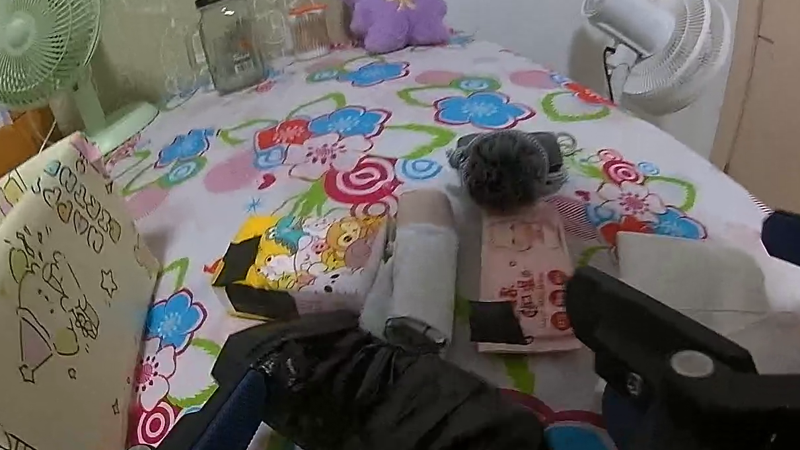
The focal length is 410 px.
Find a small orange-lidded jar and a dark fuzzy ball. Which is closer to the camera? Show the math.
Small orange-lidded jar: at (309, 27), depth ≈ 49.6 cm
Dark fuzzy ball: at (504, 172), depth ≈ 18.4 cm
Depths: 18.4 < 49.6
Answer: dark fuzzy ball
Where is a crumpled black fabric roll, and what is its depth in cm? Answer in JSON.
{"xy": [415, 420], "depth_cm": 10.8}
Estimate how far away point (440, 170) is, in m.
0.250
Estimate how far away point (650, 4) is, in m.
0.543
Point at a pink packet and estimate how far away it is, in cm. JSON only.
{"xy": [527, 281], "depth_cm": 16.4}
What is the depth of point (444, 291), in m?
0.155
